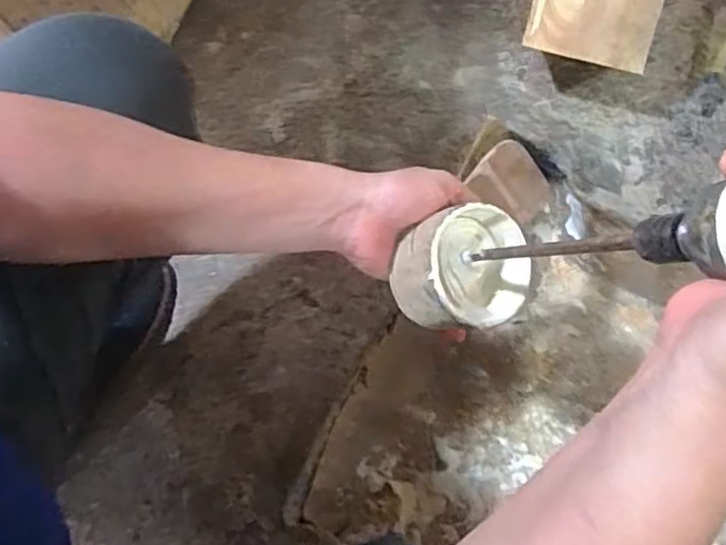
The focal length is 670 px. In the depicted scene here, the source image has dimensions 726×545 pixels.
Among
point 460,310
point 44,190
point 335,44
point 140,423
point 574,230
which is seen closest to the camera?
point 44,190

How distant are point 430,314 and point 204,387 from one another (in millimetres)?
349

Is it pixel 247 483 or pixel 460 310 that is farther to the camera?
pixel 247 483

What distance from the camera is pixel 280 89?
2.627 feet

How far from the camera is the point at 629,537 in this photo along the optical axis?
18.9cm

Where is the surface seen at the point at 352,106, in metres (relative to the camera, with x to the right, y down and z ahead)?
(-0.009, -0.199, 0.778)

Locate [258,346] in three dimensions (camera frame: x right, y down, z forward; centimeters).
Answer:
(-9.9, 7.0, 71.0)

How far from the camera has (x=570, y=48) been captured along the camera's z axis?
0.653m

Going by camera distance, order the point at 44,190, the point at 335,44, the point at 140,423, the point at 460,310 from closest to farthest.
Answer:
the point at 44,190 < the point at 460,310 < the point at 140,423 < the point at 335,44

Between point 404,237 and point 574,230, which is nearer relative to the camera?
point 404,237

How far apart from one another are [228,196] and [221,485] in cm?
37.6

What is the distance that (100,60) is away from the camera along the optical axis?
0.423 metres

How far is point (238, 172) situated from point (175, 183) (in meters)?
0.036

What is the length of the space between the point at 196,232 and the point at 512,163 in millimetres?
239

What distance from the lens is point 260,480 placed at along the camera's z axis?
67.2 centimetres

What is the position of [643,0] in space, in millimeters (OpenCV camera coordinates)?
(282, -274, 611)

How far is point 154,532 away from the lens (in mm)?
673

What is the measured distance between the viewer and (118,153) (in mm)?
372

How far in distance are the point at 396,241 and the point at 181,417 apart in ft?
1.194

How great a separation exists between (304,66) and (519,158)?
39.6cm

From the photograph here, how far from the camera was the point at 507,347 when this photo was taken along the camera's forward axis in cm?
63.5

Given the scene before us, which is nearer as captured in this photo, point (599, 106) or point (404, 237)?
point (404, 237)

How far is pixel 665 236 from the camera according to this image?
23.4 cm
